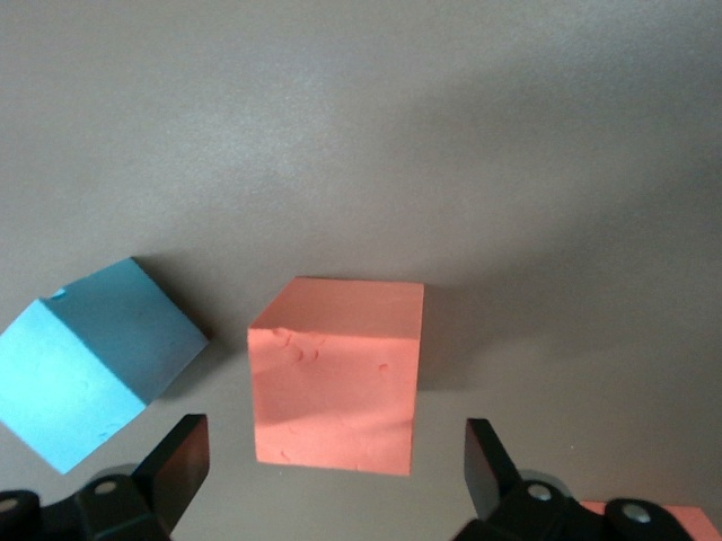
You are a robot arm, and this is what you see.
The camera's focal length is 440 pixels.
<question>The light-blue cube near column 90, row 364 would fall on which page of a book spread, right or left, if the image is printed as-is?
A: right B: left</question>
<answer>B</answer>
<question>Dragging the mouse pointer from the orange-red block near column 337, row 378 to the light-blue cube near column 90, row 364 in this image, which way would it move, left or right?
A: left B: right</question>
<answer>A</answer>
